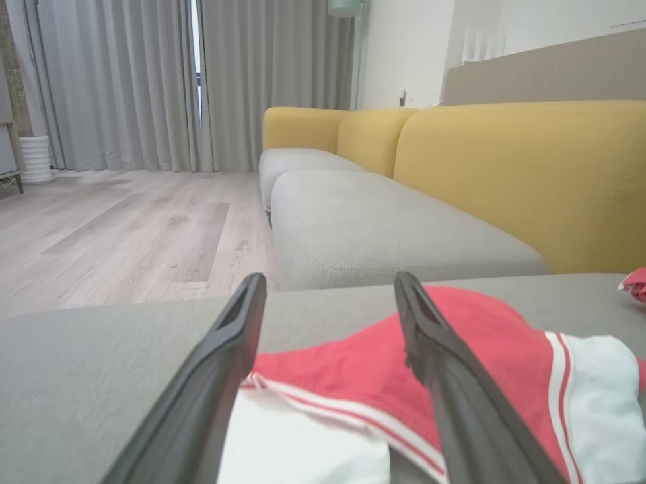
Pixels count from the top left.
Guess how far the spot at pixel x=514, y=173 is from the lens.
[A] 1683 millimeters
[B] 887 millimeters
[B]
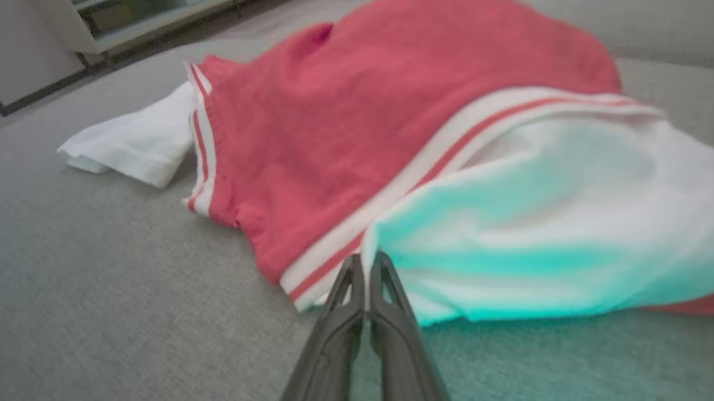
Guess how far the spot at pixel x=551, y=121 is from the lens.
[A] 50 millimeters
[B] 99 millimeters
[B]
